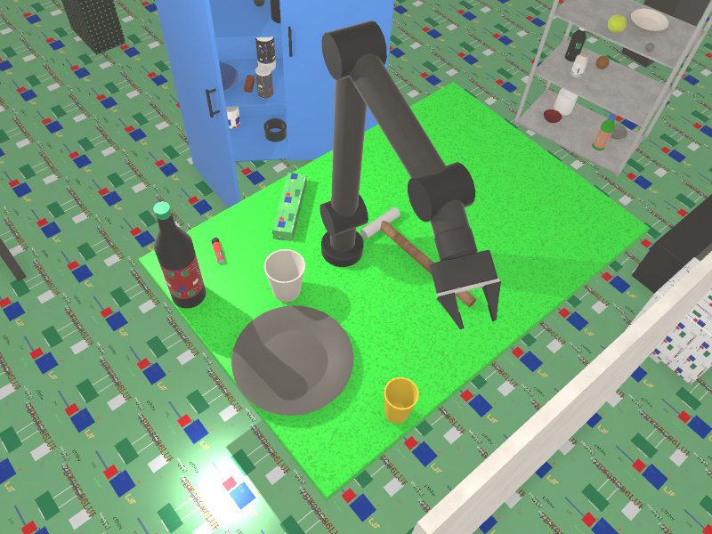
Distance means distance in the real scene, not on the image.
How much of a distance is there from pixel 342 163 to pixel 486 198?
1.781 feet

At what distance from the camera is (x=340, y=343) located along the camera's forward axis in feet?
4.49

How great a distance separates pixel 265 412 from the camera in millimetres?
1288

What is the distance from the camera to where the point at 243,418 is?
7.170 ft

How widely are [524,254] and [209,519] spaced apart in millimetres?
1274

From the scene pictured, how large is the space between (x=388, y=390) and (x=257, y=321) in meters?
0.33

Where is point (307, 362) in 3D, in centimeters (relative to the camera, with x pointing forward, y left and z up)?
(135.1, 10.3, -20.2)

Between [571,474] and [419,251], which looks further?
[571,474]

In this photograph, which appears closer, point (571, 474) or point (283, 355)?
point (283, 355)

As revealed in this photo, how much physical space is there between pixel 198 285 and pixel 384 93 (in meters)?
0.61

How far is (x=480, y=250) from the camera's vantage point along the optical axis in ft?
5.07

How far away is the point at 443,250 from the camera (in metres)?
1.01

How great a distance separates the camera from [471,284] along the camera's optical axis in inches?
39.46

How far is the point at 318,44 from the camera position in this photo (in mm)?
2392

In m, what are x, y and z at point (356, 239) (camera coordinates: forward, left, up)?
(1.504, -0.001, 0.064)

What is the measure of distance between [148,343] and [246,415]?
18.48 inches

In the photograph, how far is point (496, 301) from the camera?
3.291 ft

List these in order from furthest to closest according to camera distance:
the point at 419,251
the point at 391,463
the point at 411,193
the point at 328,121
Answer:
1. the point at 328,121
2. the point at 391,463
3. the point at 419,251
4. the point at 411,193

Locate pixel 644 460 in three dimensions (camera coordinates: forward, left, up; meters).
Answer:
(2.166, -0.980, -0.657)

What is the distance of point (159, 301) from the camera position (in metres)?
2.43

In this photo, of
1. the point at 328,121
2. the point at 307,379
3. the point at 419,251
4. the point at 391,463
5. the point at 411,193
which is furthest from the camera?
the point at 328,121

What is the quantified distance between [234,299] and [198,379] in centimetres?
93.0

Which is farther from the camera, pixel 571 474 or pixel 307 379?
pixel 571 474
